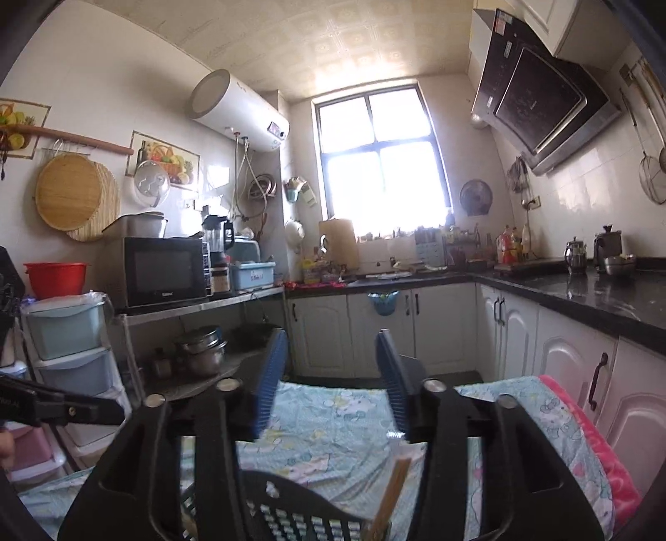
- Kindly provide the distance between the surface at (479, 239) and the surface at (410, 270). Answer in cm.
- 63.8 centimeters.
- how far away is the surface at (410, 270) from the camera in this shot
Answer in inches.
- 71.4 inches.
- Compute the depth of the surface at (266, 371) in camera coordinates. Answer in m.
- 0.085 meters.
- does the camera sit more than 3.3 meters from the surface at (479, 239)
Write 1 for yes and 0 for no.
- 0
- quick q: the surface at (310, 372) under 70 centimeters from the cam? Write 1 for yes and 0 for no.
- 0
